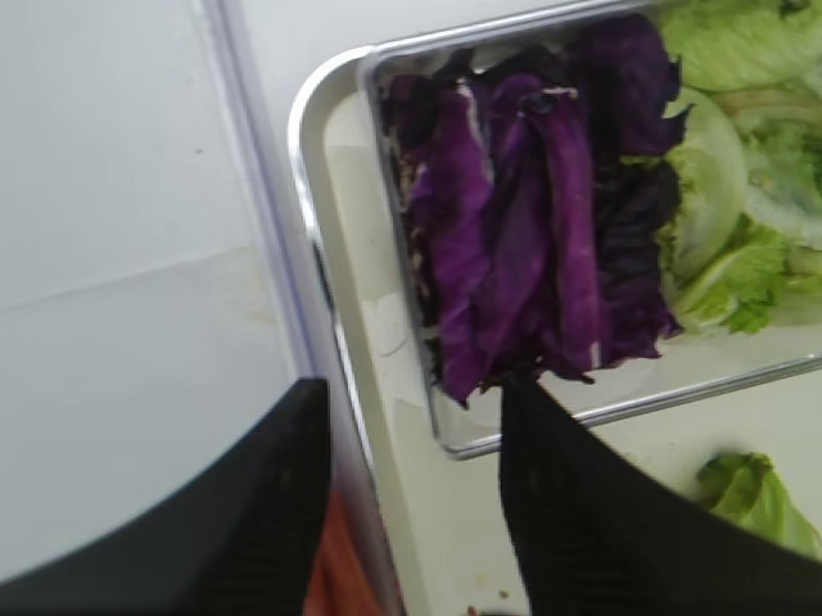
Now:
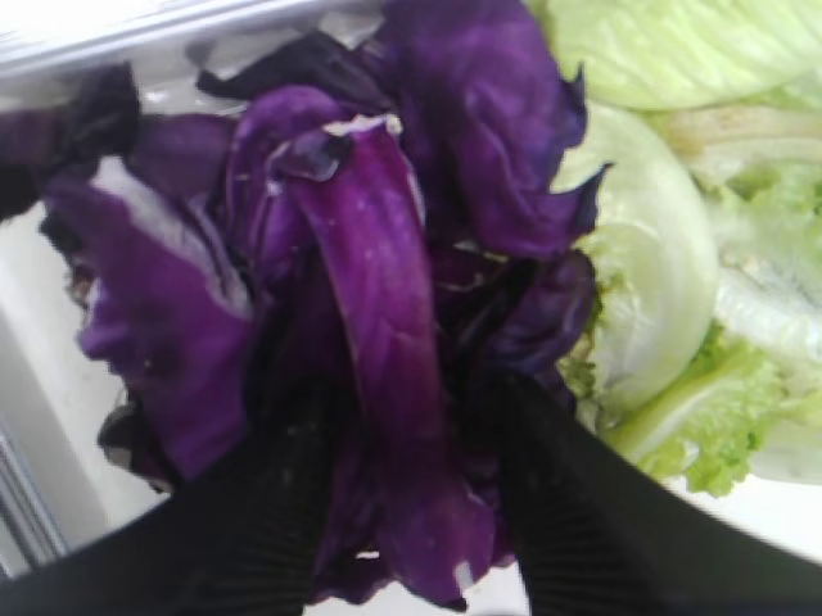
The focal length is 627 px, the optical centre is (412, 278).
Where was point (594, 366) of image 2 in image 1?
[675, 238]
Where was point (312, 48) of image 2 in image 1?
[535, 53]
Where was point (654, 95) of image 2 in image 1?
[712, 81]
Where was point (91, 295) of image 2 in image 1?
[419, 169]
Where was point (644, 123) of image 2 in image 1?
[707, 97]
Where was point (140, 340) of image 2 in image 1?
[440, 194]
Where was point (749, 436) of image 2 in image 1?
[767, 292]
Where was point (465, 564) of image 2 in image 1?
[597, 343]
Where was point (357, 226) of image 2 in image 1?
[559, 136]
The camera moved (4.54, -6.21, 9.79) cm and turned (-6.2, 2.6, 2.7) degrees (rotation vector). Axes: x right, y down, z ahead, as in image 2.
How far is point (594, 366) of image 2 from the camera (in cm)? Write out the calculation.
Same point in image 1: (675, 238)
Lens distortion: small
Corrected for the turn = (675, 238) rotated by (6.2, -2.6, -2.7) degrees = (642, 159)
Shift in y = 159 - 366 = -207 px
Pixels from centre = 159 - 278 = -119 px
Depth = (focal length * move down - pixels from centre * move ahead) / shift = (627 * (-6.21) - (-119) * 9.79) / (-207) = (-3893.67 - (-1165.01)) / (-207) = -2728.66 / (-207) = 13.2 cm
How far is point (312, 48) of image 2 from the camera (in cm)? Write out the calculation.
Same point in image 1: (535, 53)
Lens distortion: small
Corrected for the turn = (535, 53) rotated by (6.2, -2.6, -2.7) degrees = (498, -30)
Shift in x = 498 - 312 = 186 px
Pixels from centre = 498 - 412 = 86 px
Depth = (focal length * move right - pixels from centre * move ahead) / shift = (627 * 4.54 - 86 * 9.79) / 186 = (2846.58 - 841.94) / 186 = 2004.64 / 186 = 10.8 cm
